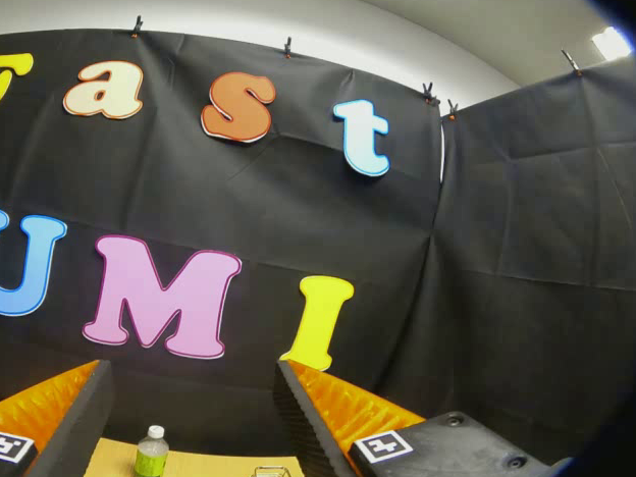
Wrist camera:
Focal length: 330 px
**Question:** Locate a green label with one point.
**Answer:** <148, 465>

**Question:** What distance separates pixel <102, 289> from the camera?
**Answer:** The camera is 610 millimeters from pixel <102, 289>.

